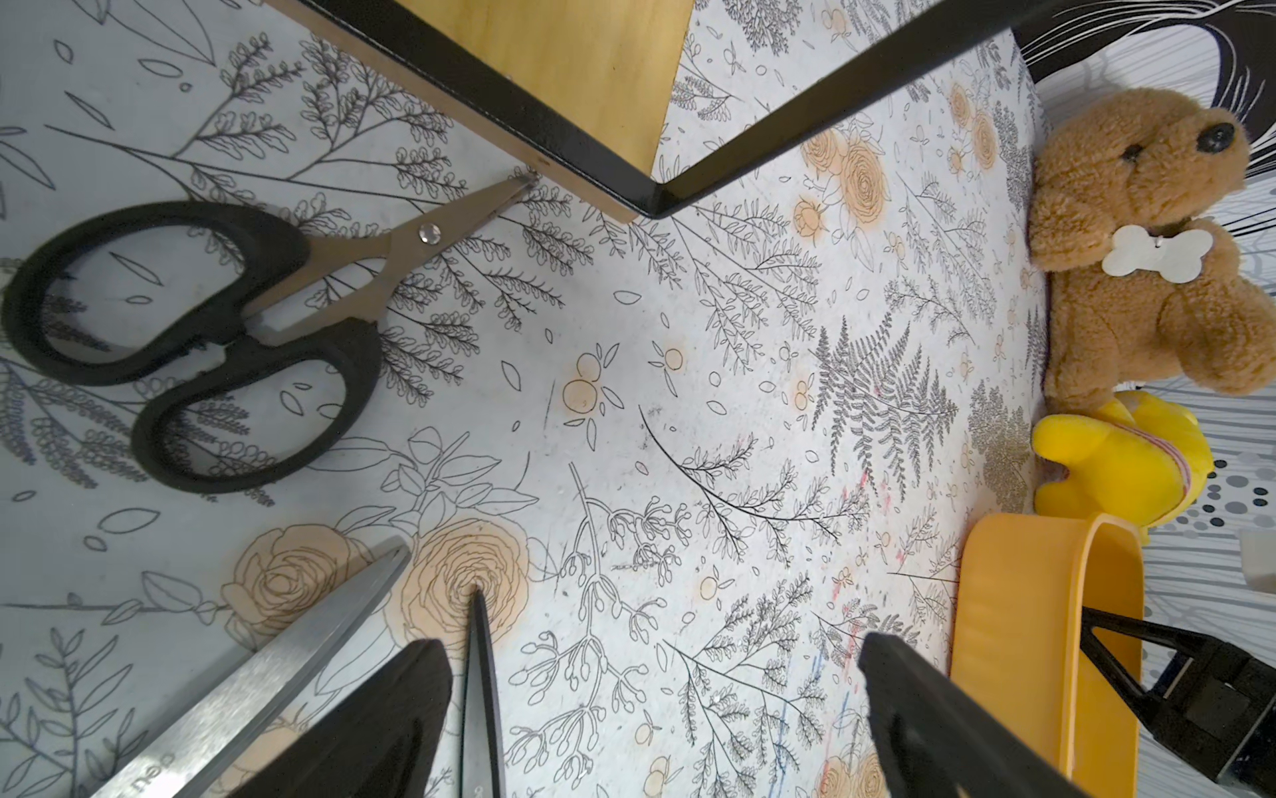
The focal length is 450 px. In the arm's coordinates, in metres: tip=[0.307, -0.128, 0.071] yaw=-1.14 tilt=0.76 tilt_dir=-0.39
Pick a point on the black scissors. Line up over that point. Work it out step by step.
Black scissors: at (290, 259)
Where the gripper would land: (537, 571)
Error right in the image ≈ -0.064 m
Error up in the image ≈ 0.082 m
Image right, in the arm's axes = (cos(yaw), sin(yaw)) = (cos(-1.14), sin(-1.14)) = (0.418, -0.909)
Image up, in the arm's axes = (-sin(yaw), cos(yaw)) = (0.909, 0.418)
Move = error right × image right + error up × image up = -0.064 × (0.418, -0.909) + 0.082 × (0.909, 0.418) = (0.048, 0.092) m
Goal = tip + move = (0.307, -0.128) + (0.048, 0.092) = (0.355, -0.036) m
Distance to move = √(0.048² + 0.092²) = 0.104 m
Lined up before the move (within 0.02 m)? 0.104 ≥ 0.02, so no
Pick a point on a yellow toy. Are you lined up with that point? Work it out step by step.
Yellow toy: at (1136, 455)
Where the gripper would land: (537, 571)
Error right in the image ≈ 0.442 m
Error up in the image ≈ 0.017 m
Image right, in the arm's axes = (cos(yaw), sin(yaw)) = (cos(-1.14), sin(-1.14)) = (0.418, -0.909)
Image up, in the arm's axes = (-sin(yaw), cos(yaw)) = (0.909, 0.418)
Move = error right × image right + error up × image up = 0.442 × (0.418, -0.909) + 0.017 × (0.909, 0.418) = (0.200, -0.395) m
Goal = tip + move = (0.307, -0.128) + (0.200, -0.395) = (0.507, -0.523) m
Distance to move = √(0.200² + (-0.395)²) = 0.443 m
Lined up (within 0.02 m)? 0.443 ≥ 0.02, so no
